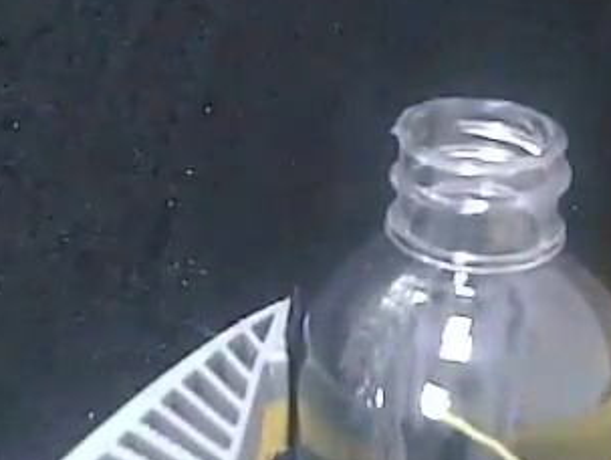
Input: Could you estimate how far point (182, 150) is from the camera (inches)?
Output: 7 in
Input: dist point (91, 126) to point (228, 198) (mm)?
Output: 30 mm
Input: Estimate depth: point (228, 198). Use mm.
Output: 183 mm
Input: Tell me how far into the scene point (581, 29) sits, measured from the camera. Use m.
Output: 0.19 m
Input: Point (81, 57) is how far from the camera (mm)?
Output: 186 mm
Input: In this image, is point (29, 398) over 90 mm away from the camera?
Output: yes
